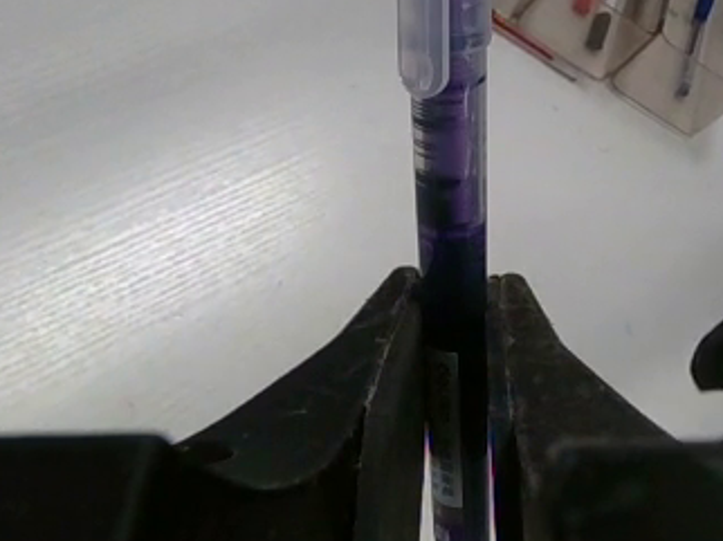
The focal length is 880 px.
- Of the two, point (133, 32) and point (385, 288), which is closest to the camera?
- Point (385, 288).
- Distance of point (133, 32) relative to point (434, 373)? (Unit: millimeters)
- ~383 millimeters.
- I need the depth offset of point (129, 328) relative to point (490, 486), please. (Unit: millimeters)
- ~265 millimeters.
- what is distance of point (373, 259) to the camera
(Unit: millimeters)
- ~468 millimeters.
